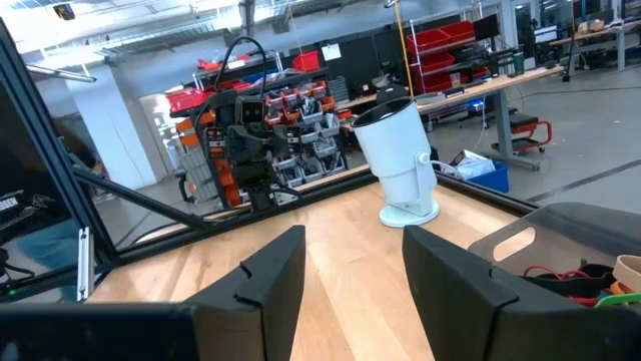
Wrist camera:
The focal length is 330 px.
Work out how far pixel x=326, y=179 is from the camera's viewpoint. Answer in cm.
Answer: 90.6cm
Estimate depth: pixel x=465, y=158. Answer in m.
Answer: 2.494m
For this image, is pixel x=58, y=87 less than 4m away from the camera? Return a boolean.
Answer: false
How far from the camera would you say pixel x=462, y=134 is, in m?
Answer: 3.997m
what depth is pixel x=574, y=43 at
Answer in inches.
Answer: 191.1in
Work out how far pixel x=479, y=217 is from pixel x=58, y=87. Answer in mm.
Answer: 6169mm
